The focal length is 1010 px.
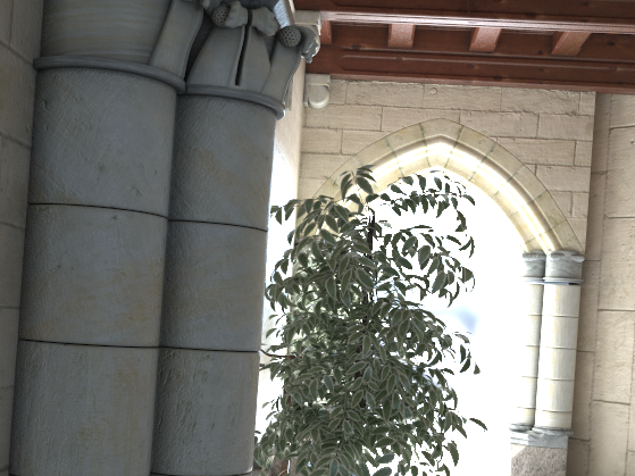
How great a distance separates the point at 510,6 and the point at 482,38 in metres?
1.14

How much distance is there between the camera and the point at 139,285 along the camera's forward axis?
1.72 m

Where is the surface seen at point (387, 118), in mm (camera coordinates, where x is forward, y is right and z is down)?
(7573, 520, -878)

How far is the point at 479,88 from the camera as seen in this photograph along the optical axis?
7555 millimetres

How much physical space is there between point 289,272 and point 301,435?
4135 mm

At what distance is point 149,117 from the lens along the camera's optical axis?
174 centimetres

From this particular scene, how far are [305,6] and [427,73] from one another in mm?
1692

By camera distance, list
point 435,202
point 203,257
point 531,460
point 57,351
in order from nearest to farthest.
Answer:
1. point 57,351
2. point 203,257
3. point 435,202
4. point 531,460

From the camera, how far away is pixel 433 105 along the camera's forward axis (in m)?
7.56

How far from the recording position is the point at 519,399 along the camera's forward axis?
750 cm

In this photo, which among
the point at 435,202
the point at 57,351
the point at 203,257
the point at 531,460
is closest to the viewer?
the point at 57,351

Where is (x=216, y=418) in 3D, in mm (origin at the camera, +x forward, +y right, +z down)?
(1819, -185, 331)

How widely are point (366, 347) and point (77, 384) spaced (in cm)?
132

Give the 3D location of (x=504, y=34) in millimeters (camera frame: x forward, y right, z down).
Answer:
(7438, 1350, -1459)

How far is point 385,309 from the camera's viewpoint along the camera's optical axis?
296cm

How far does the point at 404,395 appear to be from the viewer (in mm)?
3150

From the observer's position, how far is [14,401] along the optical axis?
5.56ft

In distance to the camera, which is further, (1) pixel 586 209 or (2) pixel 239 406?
(1) pixel 586 209

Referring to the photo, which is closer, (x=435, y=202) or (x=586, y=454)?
(x=435, y=202)

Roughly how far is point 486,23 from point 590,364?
284 cm

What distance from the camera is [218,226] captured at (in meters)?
1.84

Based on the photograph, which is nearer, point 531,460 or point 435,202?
point 435,202

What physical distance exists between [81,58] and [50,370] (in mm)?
521
